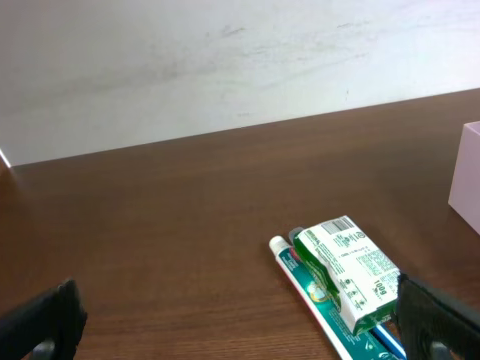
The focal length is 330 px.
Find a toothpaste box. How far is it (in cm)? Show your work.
Location: (351, 266)
Endpoints: (321, 223), (387, 320)
Apparent size = sqrt((387 - 321)**2 + (320 - 223)**2) = 117 px
Actual size ~ 8.7 cm
Depth = focal length * actual size / apparent size = 330 * 8.7 / 117 = 24.5 cm
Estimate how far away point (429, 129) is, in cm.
48.7
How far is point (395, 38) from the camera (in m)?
0.536
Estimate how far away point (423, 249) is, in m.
0.303
